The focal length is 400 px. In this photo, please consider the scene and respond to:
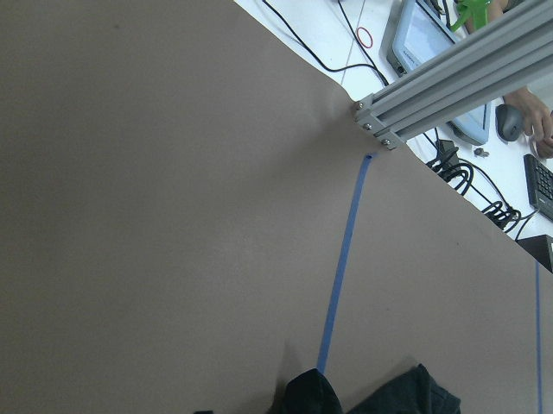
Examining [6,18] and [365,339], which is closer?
[6,18]

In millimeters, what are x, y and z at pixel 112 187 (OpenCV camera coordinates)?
(-116, -15, 284)

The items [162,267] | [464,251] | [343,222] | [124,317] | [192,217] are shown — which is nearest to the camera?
[124,317]

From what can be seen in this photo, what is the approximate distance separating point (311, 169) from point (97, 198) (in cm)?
20.6

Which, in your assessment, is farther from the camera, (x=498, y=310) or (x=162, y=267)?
(x=498, y=310)

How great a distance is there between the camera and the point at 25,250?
9.55 inches

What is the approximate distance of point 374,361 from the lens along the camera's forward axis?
385 mm

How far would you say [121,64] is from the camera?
0.313 m

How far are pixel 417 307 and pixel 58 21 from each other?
42.7 centimetres

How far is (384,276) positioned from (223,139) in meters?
0.220

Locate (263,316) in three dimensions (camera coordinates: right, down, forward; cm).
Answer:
(-1.0, 8.6, 32.1)

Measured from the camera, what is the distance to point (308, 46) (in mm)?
623

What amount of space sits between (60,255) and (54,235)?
0.043ft

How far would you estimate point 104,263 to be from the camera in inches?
10.52

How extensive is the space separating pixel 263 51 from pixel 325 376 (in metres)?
0.317

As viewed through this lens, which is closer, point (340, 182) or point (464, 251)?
point (340, 182)

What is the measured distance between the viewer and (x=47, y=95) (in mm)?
274

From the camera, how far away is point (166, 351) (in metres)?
0.274

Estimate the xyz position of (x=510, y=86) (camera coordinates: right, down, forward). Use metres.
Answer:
(0.214, -0.113, 0.368)

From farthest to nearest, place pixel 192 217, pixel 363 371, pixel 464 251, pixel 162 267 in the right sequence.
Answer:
pixel 464 251 > pixel 363 371 > pixel 192 217 > pixel 162 267

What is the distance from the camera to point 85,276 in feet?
0.847

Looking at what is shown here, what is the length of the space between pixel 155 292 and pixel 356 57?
1.859ft

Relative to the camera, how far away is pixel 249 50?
398 millimetres
